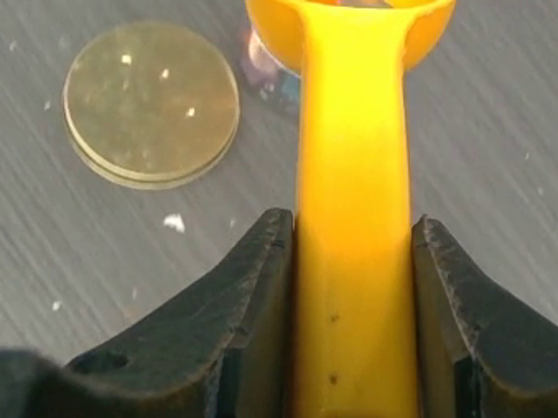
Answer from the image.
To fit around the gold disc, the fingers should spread 8.2 cm.
